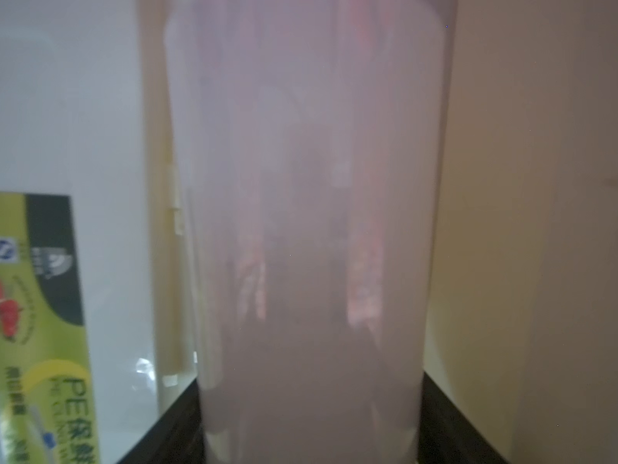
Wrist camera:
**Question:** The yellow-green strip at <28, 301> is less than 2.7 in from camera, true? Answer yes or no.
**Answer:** no

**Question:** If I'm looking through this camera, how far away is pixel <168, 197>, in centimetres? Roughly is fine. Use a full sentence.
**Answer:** Pixel <168, 197> has a depth from the camera of 10 cm.

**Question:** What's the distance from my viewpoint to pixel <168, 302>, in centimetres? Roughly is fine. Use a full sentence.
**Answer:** The distance between the lens and pixel <168, 302> is 10 cm.

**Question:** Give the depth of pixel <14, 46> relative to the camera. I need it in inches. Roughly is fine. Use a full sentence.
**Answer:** Pixel <14, 46> is at a depth of 3 in.

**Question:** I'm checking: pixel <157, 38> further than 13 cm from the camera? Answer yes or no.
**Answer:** no

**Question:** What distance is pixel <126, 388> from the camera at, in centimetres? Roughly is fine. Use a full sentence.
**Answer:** The distance between the lens and pixel <126, 388> is 11 cm.

